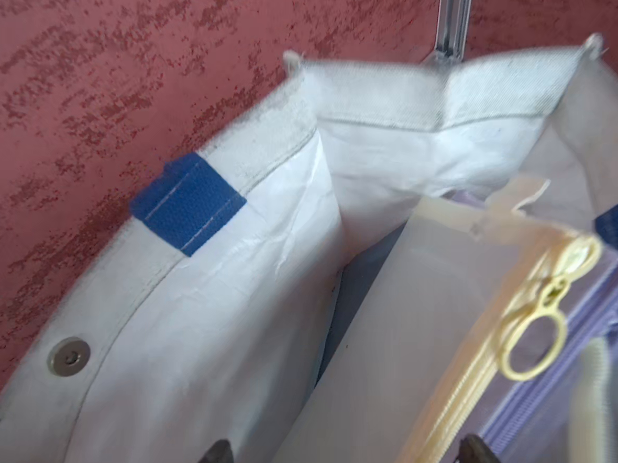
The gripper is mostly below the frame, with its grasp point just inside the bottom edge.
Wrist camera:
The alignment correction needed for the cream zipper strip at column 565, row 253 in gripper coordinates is 6 cm to the right and 4 cm up.
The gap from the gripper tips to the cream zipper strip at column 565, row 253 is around 8 cm.
